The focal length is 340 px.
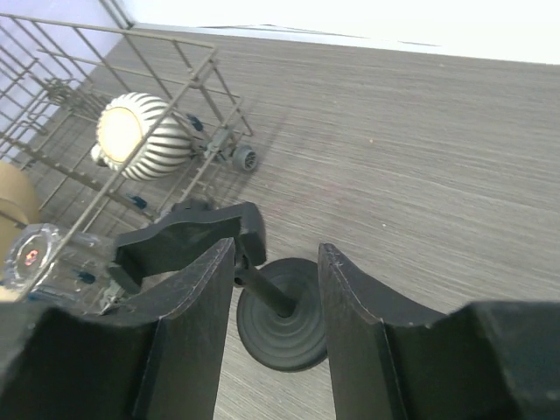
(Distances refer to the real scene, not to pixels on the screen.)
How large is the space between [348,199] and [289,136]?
0.132m

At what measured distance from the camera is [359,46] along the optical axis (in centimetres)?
51.3

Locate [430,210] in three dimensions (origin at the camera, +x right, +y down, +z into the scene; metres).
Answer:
(0.157, 0.001, 0.361)

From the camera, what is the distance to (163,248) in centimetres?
17.1

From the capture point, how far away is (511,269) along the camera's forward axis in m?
0.312

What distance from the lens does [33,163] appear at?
1.958 ft

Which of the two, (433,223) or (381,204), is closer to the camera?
(433,223)

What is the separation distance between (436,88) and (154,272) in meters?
0.412

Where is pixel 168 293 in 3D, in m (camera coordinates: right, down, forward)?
(-0.029, 0.021, 0.087)

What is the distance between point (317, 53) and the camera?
0.533 meters

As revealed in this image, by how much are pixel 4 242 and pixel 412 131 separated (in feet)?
1.628

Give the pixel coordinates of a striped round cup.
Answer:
(140, 131)

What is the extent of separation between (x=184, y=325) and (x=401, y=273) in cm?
30.3

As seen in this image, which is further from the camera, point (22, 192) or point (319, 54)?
point (319, 54)

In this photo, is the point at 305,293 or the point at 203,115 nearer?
the point at 305,293

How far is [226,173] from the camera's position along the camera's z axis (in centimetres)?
46.7

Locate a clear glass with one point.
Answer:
[31, 258]

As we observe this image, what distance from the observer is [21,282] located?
30.6 centimetres

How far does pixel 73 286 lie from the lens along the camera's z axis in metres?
0.324
